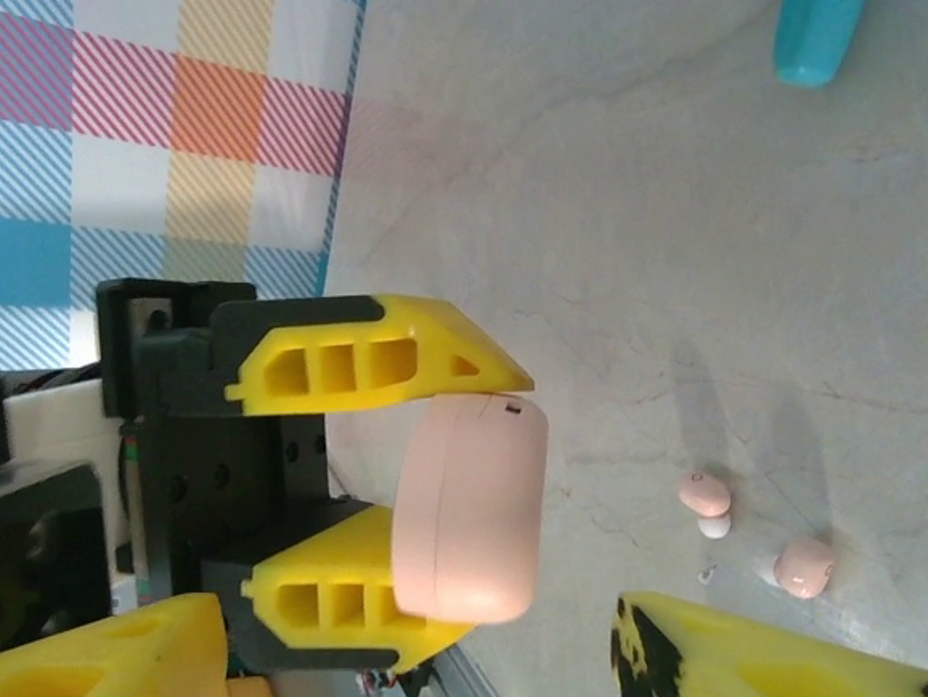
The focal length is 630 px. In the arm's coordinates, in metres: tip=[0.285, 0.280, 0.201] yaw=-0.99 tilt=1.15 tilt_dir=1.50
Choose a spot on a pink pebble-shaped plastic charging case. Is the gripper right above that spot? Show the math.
Pink pebble-shaped plastic charging case: pixel (471, 506)
Going straight down, the gripper lands: right of the picture
Gap right in the picture ≈ -0.017 m
Gap up in the picture ≈ 0.016 m
Picture right, in the arm's axes = (cos(yaw), sin(yaw)) = (cos(-0.99), sin(-0.99)) = (0.549, -0.836)
Picture up, in the arm's axes = (-sin(yaw), cos(yaw)) = (0.836, 0.549)
Move = gap right × picture right + gap up × picture up = -0.017 × (0.549, -0.836) + 0.016 × (0.836, 0.549) = (0.004, 0.023) m
Goal = tip + move = (0.285, 0.280) + (0.004, 0.023) = (0.289, 0.303) m
Length of the move = √(0.004² + 0.023²) = 0.023 m
Lined up (within 0.02 m)? 0.023 ≥ 0.02, so no
